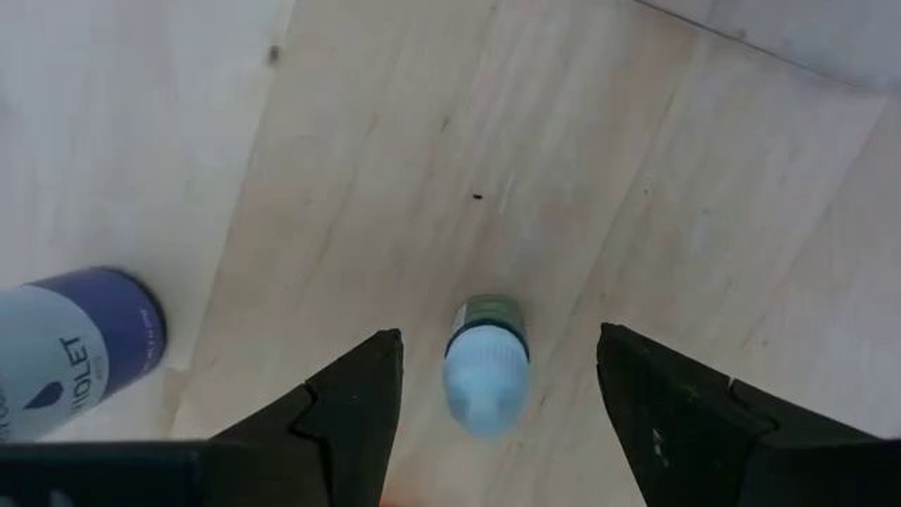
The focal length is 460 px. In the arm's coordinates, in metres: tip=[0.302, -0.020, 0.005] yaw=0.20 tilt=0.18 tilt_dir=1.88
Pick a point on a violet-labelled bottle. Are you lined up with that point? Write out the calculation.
Violet-labelled bottle: pixel (71, 358)
Where the gripper would land: (496, 337)
Error right in the picture ≈ -0.094 m
Error up in the picture ≈ -0.001 m
Picture right, in the arm's axes = (cos(yaw), sin(yaw)) = (cos(0.20), sin(0.20)) = (0.980, 0.199)
Picture up, in the arm's axes = (-sin(yaw), cos(yaw)) = (-0.199, 0.980)
Move = error right × picture right + error up × picture up = -0.094 × (0.980, 0.199) + (-0.001) × (-0.199, 0.980) = (-0.092, -0.020) m
Goal = tip + move = (0.302, -0.020) + (-0.092, -0.020) = (0.210, -0.040) m
Distance to move = √((-0.092)² + (-0.020)²) = 0.094 m
Lined up (within 0.02 m)? 0.094 ≥ 0.02, so no
